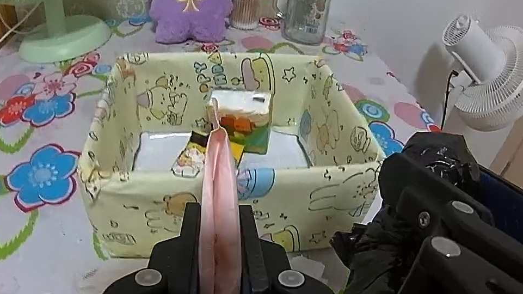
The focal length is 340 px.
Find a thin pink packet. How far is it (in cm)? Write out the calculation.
Location: (218, 226)
Edges: (198, 254), (240, 254)
Size in pixels = 240 - 198 = 42 px
Physical size ≈ 1.1 cm
Distance = focal length * physical size / size in pixels = 340 * 1.1 / 42 = 8.9 cm
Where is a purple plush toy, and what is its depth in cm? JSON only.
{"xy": [191, 5], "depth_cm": 51.3}
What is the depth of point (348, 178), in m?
0.19
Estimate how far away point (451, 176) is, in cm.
9.8
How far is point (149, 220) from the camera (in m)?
0.20
